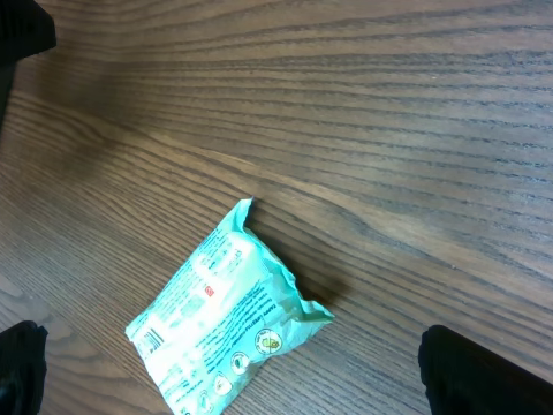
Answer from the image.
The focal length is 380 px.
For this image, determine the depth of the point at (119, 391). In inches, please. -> 10 in from the camera.
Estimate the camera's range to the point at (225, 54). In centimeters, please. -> 22 cm.
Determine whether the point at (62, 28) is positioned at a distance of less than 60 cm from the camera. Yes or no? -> Yes
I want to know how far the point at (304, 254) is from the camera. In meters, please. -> The point at (304, 254) sits about 0.20 m away.
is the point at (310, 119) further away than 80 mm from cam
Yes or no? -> Yes
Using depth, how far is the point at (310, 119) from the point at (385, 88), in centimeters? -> ~4 cm
